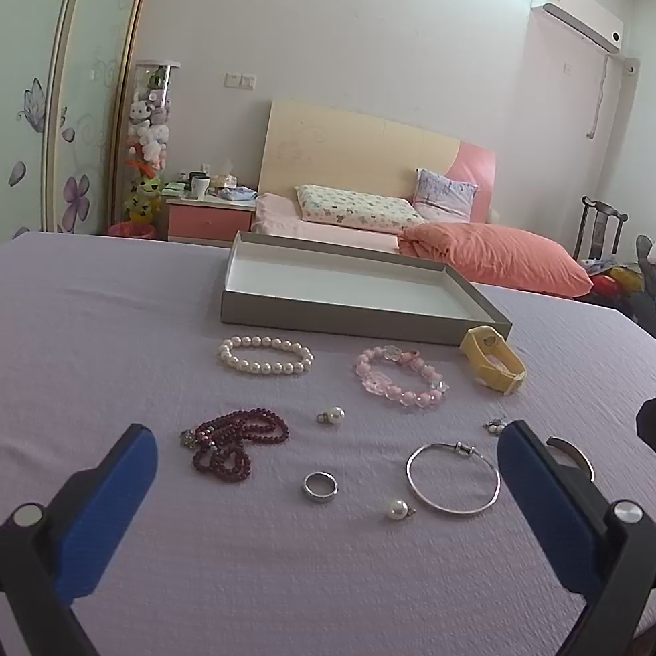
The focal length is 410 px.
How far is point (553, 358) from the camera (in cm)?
47.2
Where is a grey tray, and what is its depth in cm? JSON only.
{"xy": [351, 323], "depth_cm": 41.4}
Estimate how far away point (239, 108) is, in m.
2.094
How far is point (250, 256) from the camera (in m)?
0.565
